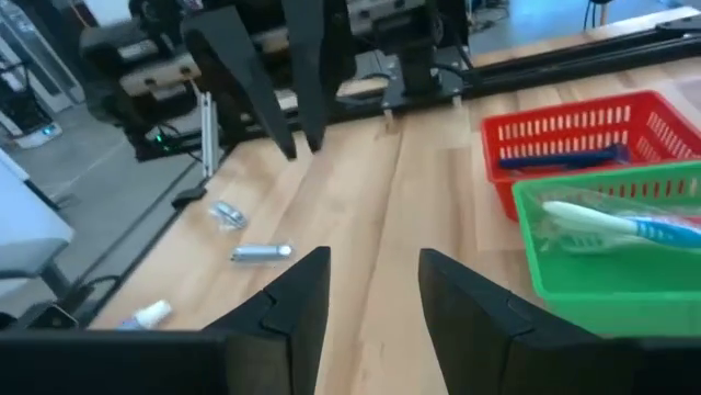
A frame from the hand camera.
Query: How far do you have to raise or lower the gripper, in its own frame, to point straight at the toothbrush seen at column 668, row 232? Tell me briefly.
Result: It's 3.6 centimeters down in the gripper's frame.
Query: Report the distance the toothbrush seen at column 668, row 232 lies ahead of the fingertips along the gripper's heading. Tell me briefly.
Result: The toothbrush seen at column 668, row 232 is 9.5 centimeters ahead.
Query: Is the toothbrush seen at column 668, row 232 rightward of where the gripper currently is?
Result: Yes
